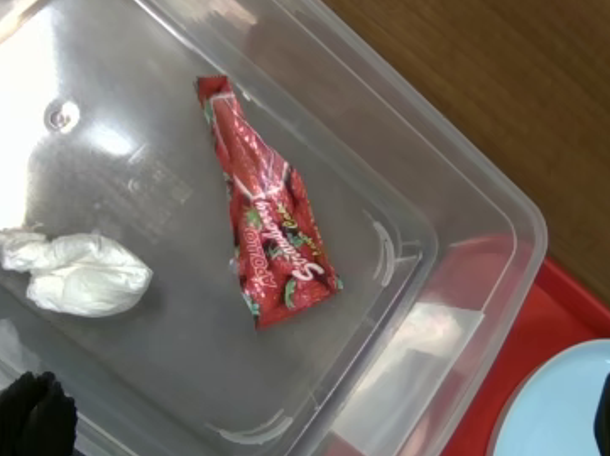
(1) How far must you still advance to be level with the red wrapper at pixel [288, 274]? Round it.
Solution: 18 cm
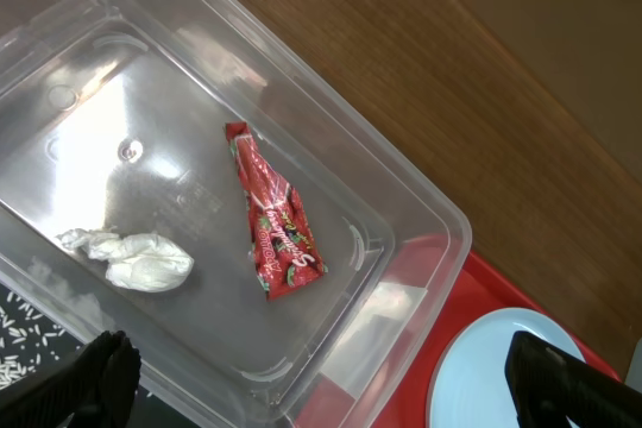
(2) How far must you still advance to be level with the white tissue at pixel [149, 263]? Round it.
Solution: 14 cm
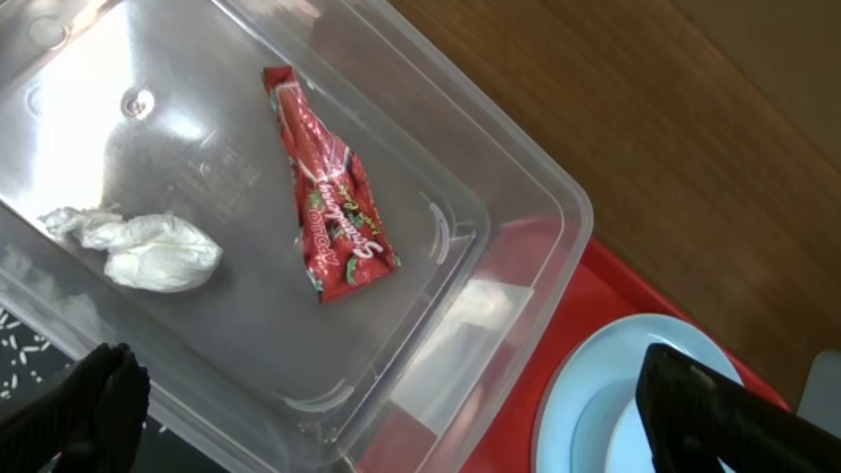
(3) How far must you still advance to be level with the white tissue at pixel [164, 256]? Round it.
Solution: 14 cm
